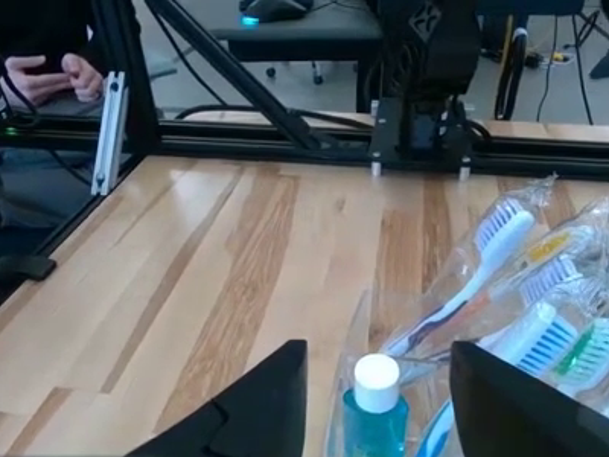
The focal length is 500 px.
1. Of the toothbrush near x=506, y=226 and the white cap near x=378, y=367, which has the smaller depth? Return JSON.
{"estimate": "toothbrush"}
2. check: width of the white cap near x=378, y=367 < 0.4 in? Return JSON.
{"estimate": false}
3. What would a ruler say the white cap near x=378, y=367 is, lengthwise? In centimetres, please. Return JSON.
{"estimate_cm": 2.9}
